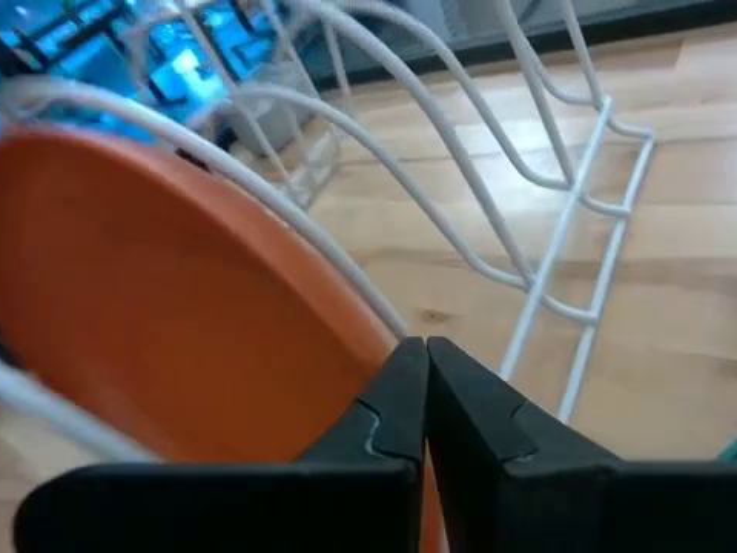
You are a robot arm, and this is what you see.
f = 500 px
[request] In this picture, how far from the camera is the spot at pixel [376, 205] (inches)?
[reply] The spot at pixel [376, 205] is at a depth of 14.8 inches.
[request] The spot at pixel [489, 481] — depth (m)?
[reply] The estimated depth of the spot at pixel [489, 481] from the camera is 0.061 metres.
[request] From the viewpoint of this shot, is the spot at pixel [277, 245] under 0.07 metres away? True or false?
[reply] false
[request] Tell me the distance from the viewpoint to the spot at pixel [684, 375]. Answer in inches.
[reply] The estimated depth of the spot at pixel [684, 375] from the camera is 7.6 inches.
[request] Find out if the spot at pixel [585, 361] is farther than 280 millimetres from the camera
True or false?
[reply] false
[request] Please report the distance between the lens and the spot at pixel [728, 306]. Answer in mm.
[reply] The spot at pixel [728, 306] appears at a camera distance of 203 millimetres.
